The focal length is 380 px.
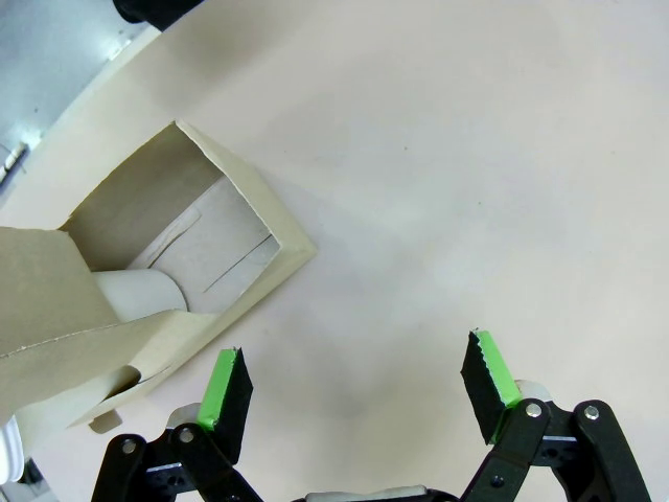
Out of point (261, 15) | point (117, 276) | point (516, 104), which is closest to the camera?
point (117, 276)

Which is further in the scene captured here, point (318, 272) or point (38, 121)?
point (38, 121)

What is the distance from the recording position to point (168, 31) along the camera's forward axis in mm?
272

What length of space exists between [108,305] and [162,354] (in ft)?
0.120

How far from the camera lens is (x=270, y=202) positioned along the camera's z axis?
8.40 inches

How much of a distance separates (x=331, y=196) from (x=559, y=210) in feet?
0.504

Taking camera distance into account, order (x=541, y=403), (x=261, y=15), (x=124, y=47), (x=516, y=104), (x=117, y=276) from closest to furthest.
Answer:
(x=541, y=403) < (x=117, y=276) < (x=516, y=104) < (x=261, y=15) < (x=124, y=47)

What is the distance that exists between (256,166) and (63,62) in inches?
79.19

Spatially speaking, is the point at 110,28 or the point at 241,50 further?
the point at 110,28

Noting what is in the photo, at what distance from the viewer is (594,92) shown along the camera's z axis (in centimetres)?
21.9

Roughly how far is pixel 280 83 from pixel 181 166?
0.101m

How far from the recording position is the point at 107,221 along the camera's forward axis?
0.641 ft

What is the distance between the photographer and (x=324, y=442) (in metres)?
0.235

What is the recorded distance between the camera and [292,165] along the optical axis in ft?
0.816

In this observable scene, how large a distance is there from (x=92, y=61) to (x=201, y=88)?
1714 mm

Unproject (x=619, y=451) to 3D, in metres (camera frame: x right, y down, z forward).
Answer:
(0.071, 0.048, 0.066)

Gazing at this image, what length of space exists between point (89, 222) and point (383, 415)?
0.215 metres

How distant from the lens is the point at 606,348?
210 millimetres

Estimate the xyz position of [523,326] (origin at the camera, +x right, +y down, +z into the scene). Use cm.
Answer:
(12.2, 4.5, 22.1)

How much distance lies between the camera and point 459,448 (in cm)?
22.2

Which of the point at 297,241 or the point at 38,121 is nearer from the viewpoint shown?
the point at 297,241

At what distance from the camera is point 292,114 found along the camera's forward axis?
0.251m

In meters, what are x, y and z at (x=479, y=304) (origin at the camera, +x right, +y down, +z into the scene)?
(0.091, 0.030, 0.226)
